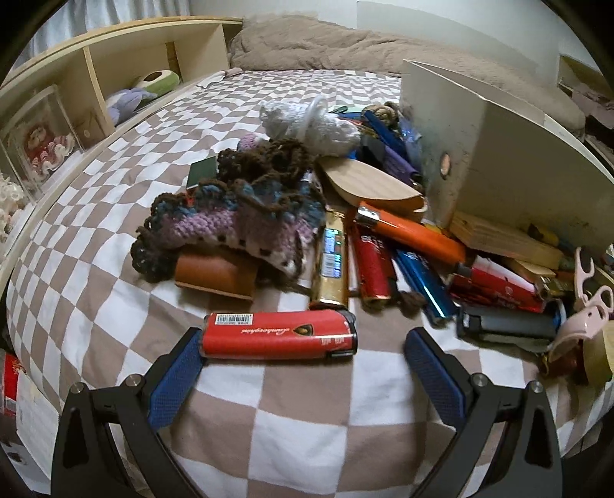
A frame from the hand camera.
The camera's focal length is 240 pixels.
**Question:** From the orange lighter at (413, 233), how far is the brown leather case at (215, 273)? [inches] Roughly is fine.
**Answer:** I'd say 5 inches.

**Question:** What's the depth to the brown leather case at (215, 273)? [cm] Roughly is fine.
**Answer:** Its depth is about 11 centimeters.

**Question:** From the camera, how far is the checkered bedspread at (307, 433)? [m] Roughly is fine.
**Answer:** 0.08 meters.

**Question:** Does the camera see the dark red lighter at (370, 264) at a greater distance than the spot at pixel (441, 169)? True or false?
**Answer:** False.

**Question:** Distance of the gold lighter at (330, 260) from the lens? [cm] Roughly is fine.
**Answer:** Estimated at 13 centimeters.

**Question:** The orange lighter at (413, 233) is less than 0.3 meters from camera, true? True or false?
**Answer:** True.

